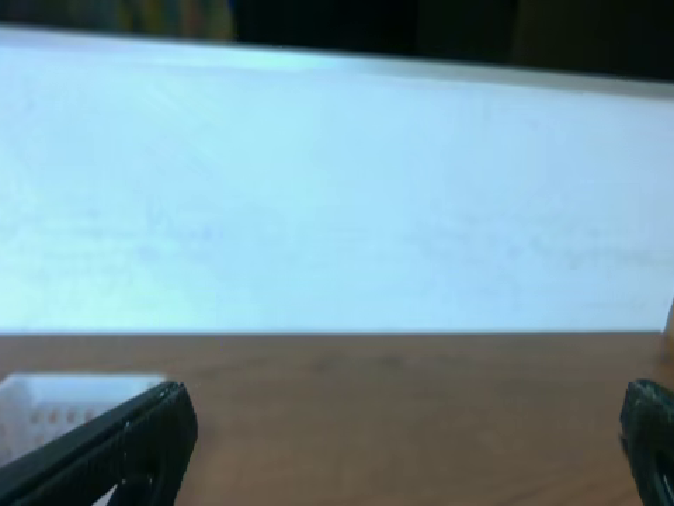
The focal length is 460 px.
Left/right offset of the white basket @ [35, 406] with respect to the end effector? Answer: My estimate is 29.2 centimetres to the left.
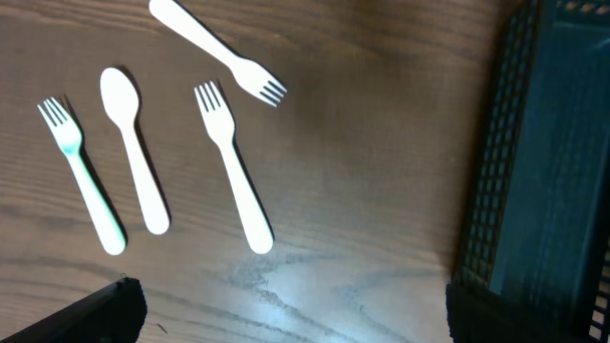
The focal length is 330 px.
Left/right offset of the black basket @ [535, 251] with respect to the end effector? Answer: My estimate is 21.0 centimetres to the right.
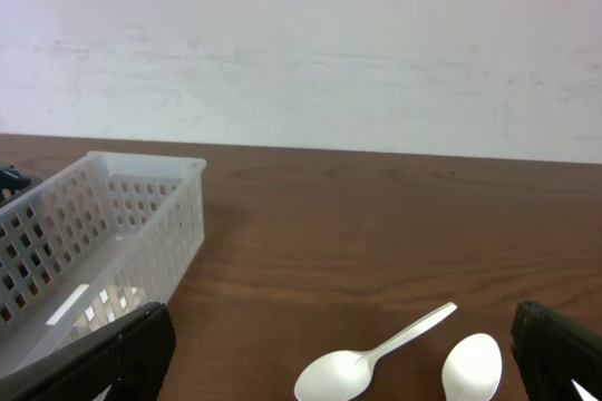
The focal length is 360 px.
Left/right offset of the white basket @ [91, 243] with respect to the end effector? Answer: My estimate is 24.8 centimetres to the left.
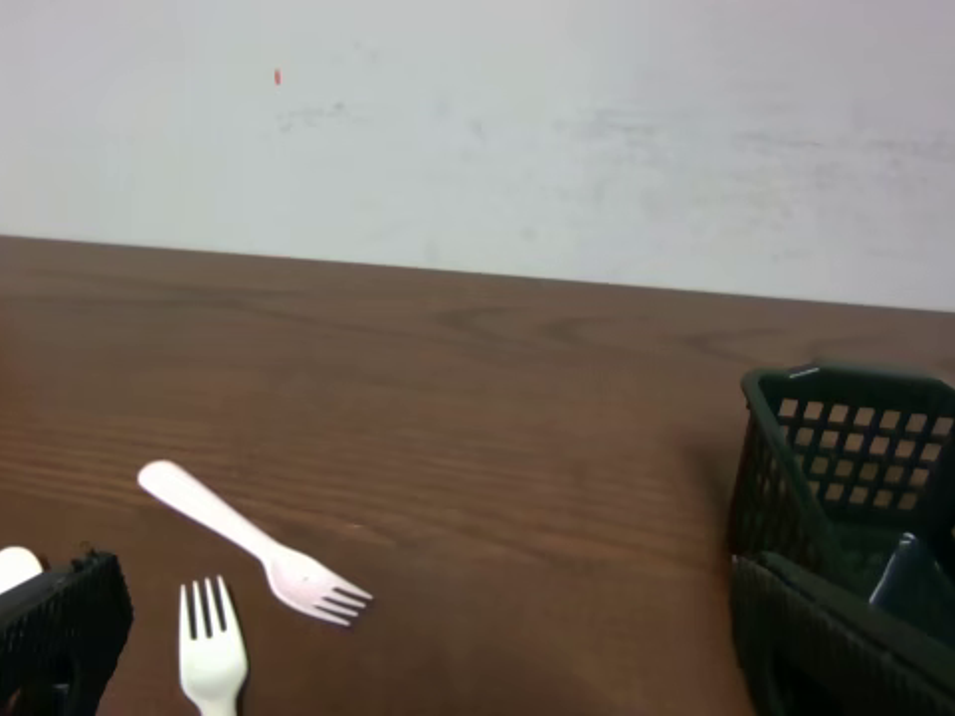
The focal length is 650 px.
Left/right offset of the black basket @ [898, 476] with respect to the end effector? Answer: My estimate is 24.4 centimetres to the right.
